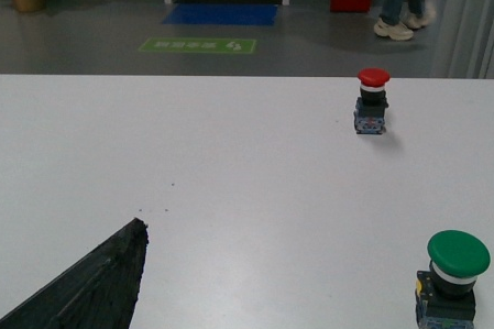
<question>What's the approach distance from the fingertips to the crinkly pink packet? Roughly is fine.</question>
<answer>Crinkly pink packet not found.</answer>
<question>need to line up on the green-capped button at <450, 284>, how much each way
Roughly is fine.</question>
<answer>Right 4 inches, down 6 inches.</answer>
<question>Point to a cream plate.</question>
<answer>Cream plate not visible.</answer>
